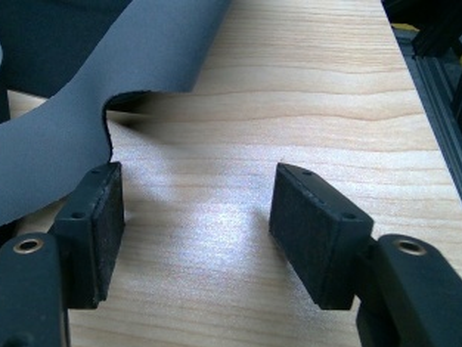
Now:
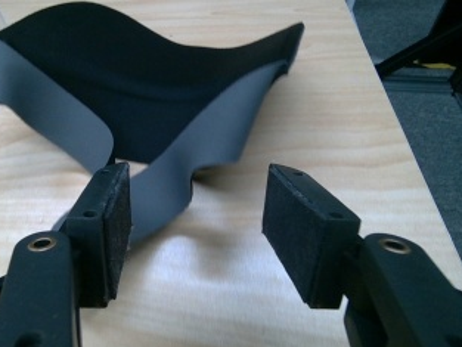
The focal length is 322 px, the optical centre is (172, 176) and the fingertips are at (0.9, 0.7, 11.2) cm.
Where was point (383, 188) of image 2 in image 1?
[385, 149]
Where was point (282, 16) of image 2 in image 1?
out of view
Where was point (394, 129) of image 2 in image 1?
[401, 72]
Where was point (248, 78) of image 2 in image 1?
out of view
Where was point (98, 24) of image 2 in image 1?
out of view
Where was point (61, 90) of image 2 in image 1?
out of view
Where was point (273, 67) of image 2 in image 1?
out of view
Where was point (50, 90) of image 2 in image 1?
out of view
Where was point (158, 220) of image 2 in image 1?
[67, 183]
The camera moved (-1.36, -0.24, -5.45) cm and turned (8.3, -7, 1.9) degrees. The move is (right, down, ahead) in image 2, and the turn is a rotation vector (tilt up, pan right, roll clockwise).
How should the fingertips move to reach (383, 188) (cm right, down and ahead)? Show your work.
Same point in image 1: (385, 149)
Lens distortion: small
Without the rotation = (385, 149) rotated by (-8.3, 7, -1.9) degrees = (446, 187)
Shift in x = 446 - 383 = 63 px
Pixels from centre = 446 - 172 = 274 px
Depth = (focal length * move right - pixels from centre * move ahead) / shift = (322 * (-1.36) - 274 * (-5.45)) / 63 = (-437.92 - (-1493.3)) / 63 = 1055.38 / 63 = 16.8 cm
Right of the camera = (x - centre x) * depth / focal length = (383 - 172) * 16.8 / 322 = 11.0 cm
Down from the camera = (y - centre y) * depth / focal length = (188 - 176) * 16.8 / 322 = 0.6 cm
From the fingertips = (right, down, depth) - fingertips = (11.0, 0.6, 16.8) - (0.9, 0.7, 11.2) = (10.1, -0.1, 5.6) cm
If I closed now, would that point be between the fingertips? no
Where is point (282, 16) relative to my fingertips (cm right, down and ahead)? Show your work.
Same point in image 1: out of view, so can't triangulate
Depth ~ 29.4 cm
Right of the camera ~ 10.2 cm
Down from the camera ~ -14.7 cm
From the fingertips = (right, down, depth) - fingertips = (10.2, -14.7, 29.4) - (0.9, 0.7, 11.2) = (9.3, -15.4, 18.2) cm
If I closed now, would that point be between the fingertips? no
